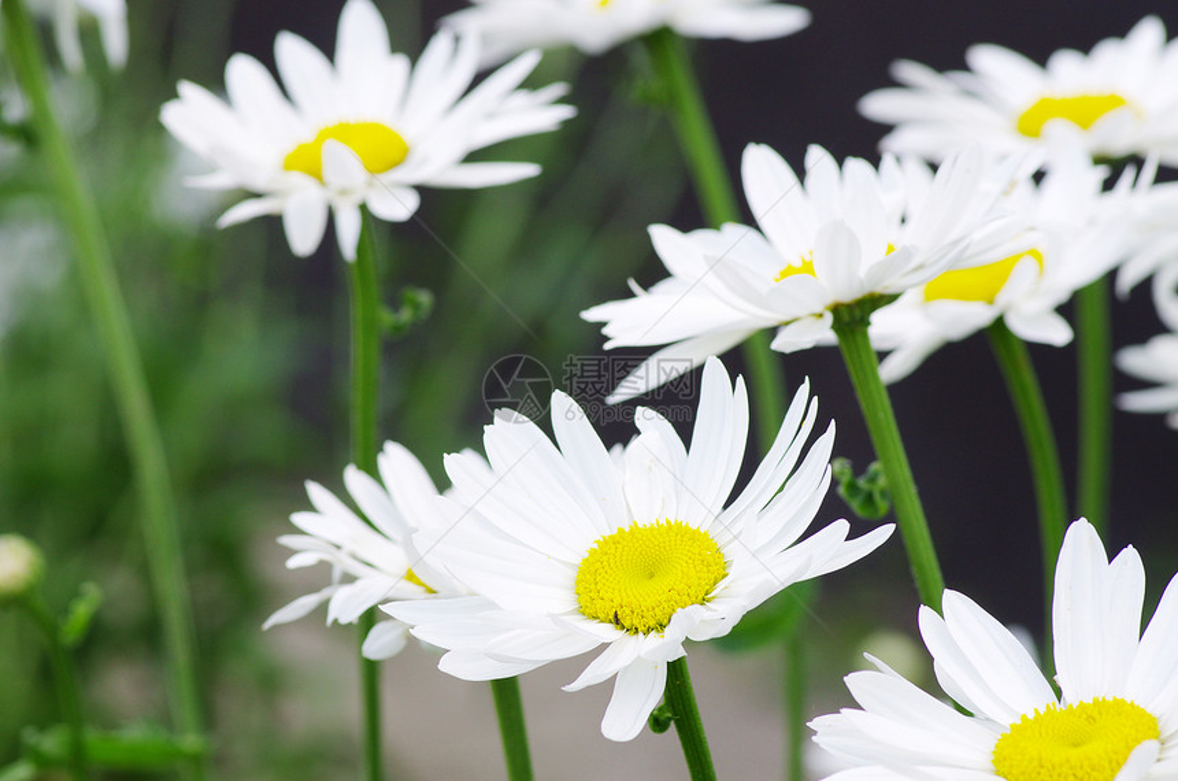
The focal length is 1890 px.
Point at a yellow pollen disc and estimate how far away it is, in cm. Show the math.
Pixel: (647, 574)
Edge pixels: (577, 598), (721, 552)
Apparent span = sqrt((721 - 577)^2 + (598 - 552)^2) = 151 px
Real span: about 2.2 cm
Depth = focal length * real span / apparent span = 1890 * 2.2 / 151 = 27.5 cm
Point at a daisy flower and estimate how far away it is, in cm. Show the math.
Pixel: (622, 544)
Edge pixels: (388, 610), (828, 482)
Apparent span = sqrt((828 - 388)^2 + (610 - 482)^2) = 458 px
Real span: about 6.8 cm
Depth = focal length * real span / apparent span = 1890 * 6.8 / 458 = 28.1 cm
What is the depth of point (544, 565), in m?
0.286
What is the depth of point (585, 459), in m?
0.290
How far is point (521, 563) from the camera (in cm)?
28.4
